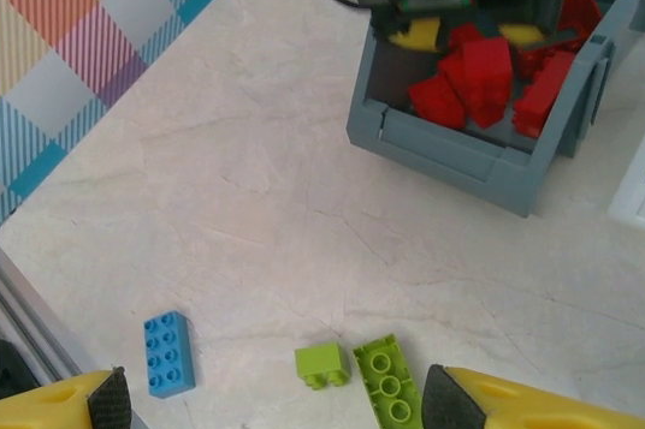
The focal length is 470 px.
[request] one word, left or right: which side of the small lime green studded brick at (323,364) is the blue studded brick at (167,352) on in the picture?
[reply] Left
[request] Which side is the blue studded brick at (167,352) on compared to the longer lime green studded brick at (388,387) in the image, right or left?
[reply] Left
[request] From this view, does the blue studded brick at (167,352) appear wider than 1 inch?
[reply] Yes
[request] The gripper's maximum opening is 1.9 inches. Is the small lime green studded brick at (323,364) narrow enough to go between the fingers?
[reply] Yes
